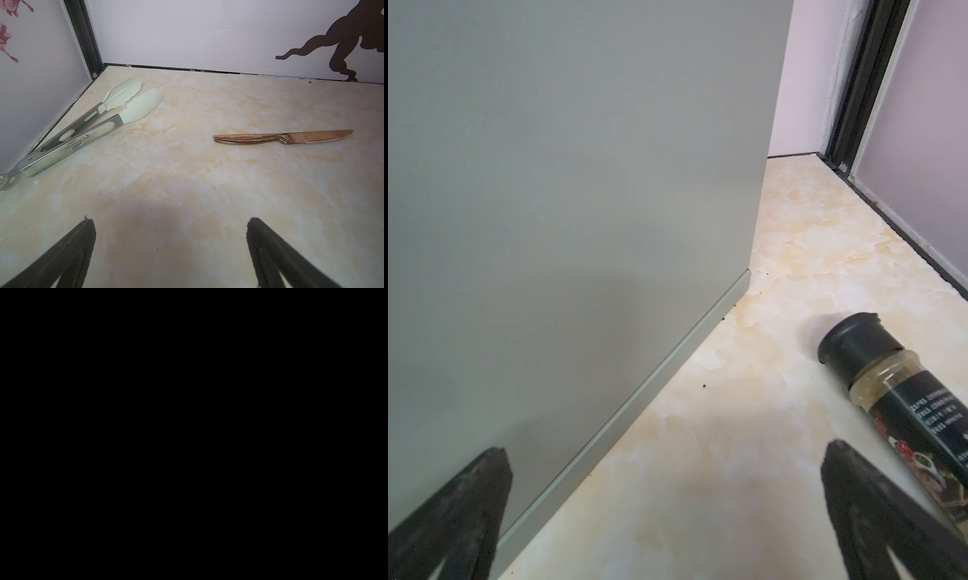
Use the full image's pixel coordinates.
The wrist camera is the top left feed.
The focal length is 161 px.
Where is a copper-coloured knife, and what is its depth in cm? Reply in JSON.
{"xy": [282, 138], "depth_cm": 24.2}
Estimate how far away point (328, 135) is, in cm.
24.6
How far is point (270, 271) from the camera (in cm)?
7.9
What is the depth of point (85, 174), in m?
0.21
